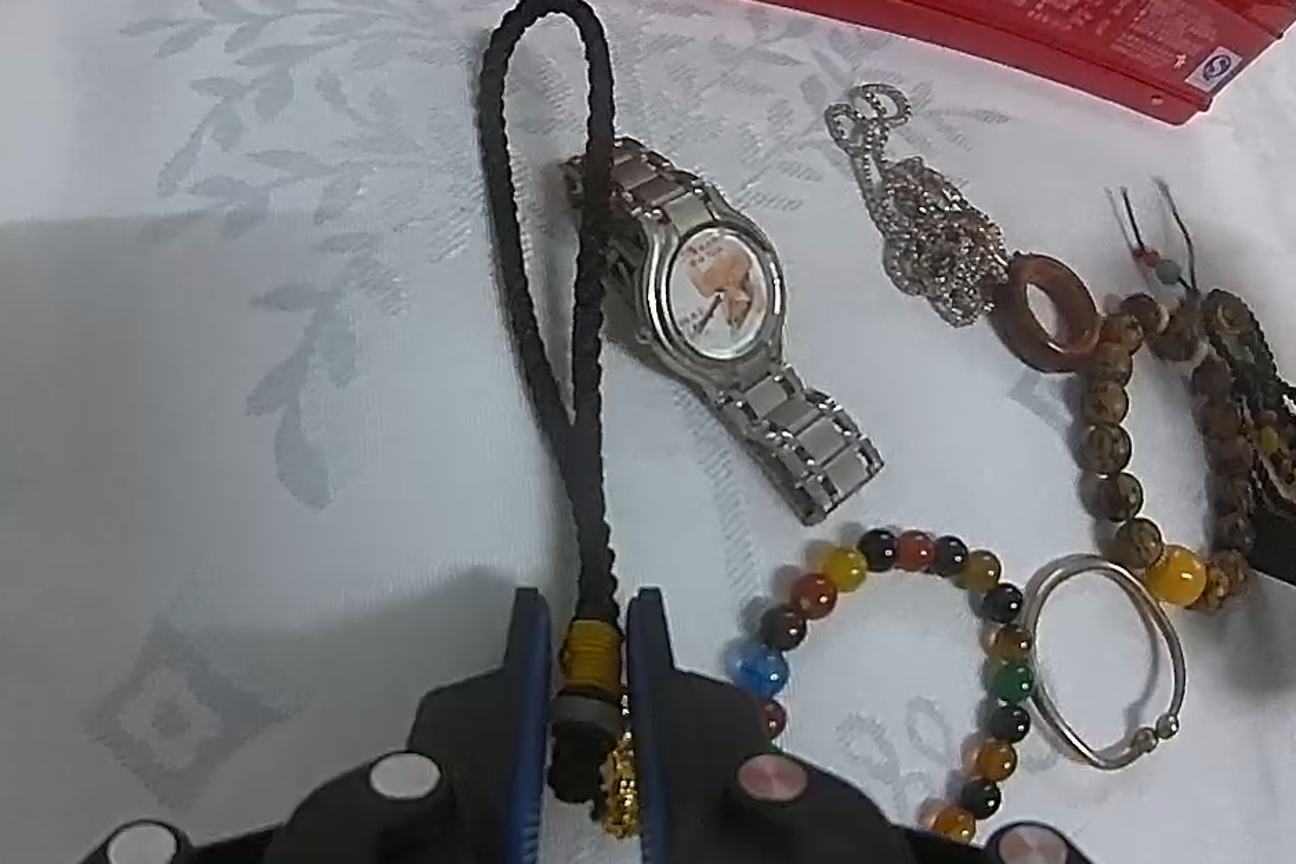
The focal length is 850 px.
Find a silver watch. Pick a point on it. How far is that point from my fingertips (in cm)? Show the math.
Where the fingertips would meet: pixel (583, 635), depth ≈ 13.1 cm
Silver watch: pixel (692, 261), depth ≈ 14.5 cm
Forward = object depth − fingertip depth = 14.5 − 13.1 = 1.4 cm
Right of the fingertips ≈ 1.9 cm
Down from the fingertips ≈ -6.1 cm
Total distance = √(forward² + right² + down²) = √(1.4² + 1.9² + (-6.1)²) = 6.5 cm
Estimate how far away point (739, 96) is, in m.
0.18
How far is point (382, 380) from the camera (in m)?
0.14
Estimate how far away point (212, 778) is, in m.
0.11
